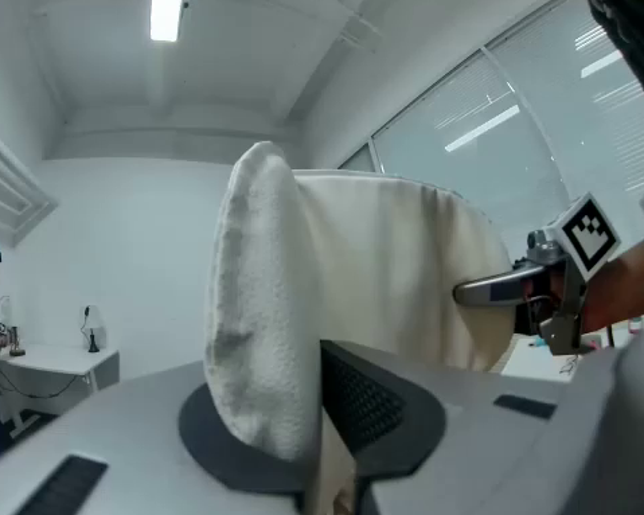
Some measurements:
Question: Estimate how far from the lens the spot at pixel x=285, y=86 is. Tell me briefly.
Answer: 2.13 m or so.

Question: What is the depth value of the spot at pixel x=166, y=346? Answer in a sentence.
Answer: The depth is 1.42 m.

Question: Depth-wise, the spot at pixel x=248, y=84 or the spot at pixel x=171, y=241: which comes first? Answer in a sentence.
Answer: That's the spot at pixel x=171, y=241.

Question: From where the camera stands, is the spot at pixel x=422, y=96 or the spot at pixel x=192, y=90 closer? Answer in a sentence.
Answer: The spot at pixel x=422, y=96 is closer to the camera.

